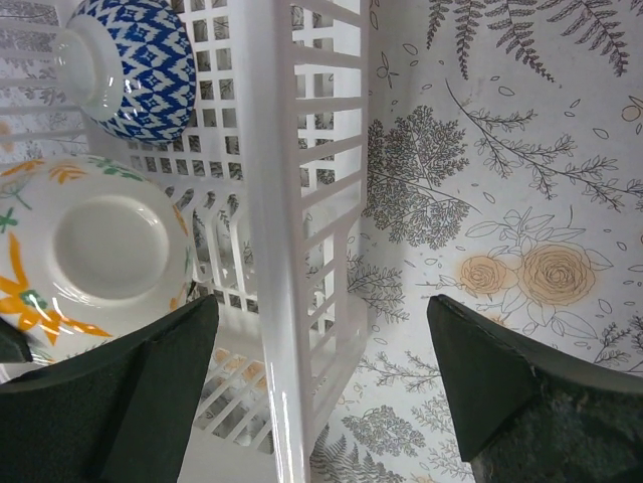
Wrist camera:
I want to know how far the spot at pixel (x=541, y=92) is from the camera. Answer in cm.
That's 20.5 centimetres.
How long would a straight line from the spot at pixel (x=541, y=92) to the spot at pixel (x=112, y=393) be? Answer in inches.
Looks like 9.0 inches.
